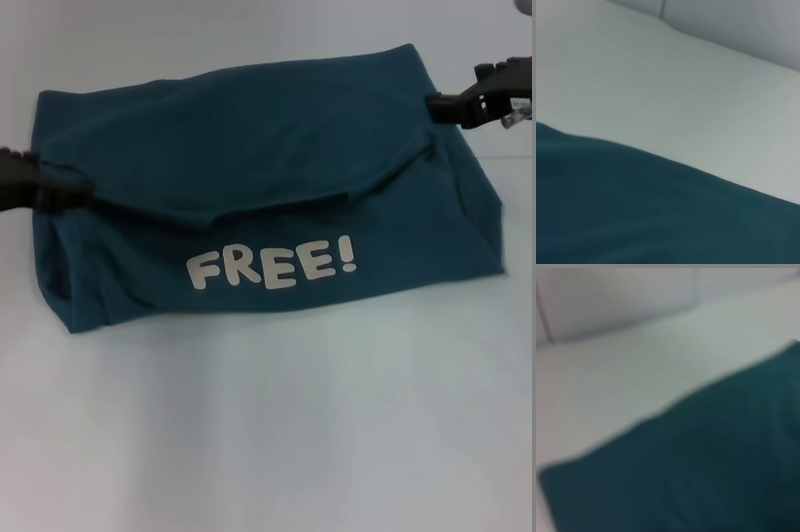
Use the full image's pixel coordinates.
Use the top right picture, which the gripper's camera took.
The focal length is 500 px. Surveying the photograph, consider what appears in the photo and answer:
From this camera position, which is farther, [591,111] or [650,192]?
[591,111]

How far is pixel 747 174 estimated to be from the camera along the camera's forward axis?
0.57 meters

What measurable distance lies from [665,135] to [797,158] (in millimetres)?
165

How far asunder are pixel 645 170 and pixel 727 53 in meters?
0.39

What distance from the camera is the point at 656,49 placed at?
822 millimetres

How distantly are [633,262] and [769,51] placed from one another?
0.54 metres

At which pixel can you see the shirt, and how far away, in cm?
(587, 229), 45.3 cm

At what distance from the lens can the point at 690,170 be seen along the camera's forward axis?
555 millimetres

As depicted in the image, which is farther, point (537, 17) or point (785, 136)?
point (537, 17)

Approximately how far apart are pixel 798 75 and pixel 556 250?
54.6 centimetres

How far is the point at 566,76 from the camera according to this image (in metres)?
0.69

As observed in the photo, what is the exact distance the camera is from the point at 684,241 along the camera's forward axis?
1.518 feet

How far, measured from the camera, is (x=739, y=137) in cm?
63.8

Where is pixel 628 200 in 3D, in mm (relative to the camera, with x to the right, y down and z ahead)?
(-39, 68, 495)

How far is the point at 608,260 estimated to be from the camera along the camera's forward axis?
426mm

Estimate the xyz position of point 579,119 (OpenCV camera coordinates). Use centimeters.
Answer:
(-10.9, -1.6, 60.9)

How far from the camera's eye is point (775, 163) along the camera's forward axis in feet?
1.98

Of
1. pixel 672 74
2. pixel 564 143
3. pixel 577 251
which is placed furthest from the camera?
pixel 672 74
